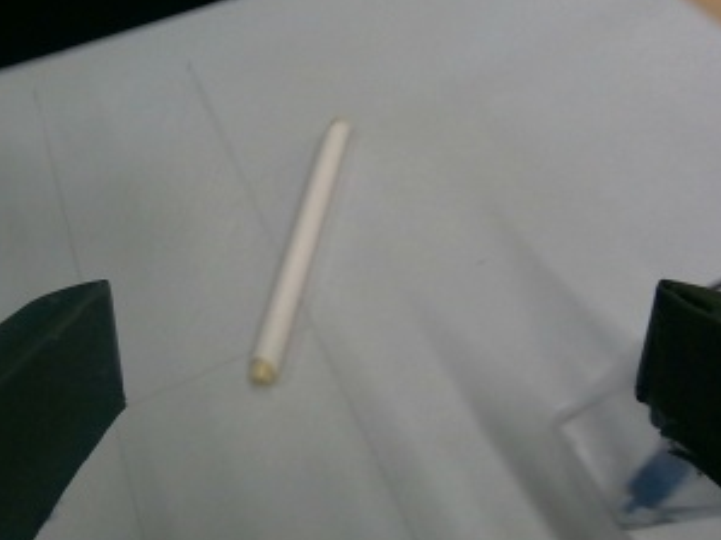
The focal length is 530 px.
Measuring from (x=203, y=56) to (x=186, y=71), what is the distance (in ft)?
0.051

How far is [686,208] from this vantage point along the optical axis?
0.261 m

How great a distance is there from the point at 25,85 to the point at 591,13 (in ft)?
1.184

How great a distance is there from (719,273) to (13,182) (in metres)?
0.359

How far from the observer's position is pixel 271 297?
0.236m

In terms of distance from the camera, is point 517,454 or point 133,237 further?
point 133,237

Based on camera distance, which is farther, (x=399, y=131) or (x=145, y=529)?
(x=399, y=131)

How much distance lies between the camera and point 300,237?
0.250 metres

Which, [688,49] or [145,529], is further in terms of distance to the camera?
[688,49]

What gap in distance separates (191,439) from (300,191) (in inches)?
5.18

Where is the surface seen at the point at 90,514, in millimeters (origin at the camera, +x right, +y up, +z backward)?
(-104, -94, -195)

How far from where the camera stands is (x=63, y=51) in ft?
1.169

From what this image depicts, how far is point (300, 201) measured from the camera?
26.8 cm

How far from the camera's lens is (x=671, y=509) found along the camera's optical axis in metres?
0.188

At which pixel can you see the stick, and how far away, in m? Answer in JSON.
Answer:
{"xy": [300, 251], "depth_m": 0.247}

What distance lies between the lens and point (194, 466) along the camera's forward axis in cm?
20.4

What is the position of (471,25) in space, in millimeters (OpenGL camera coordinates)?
(70, 155, -335)

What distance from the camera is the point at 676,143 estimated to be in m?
0.281

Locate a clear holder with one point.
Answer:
(661, 459)
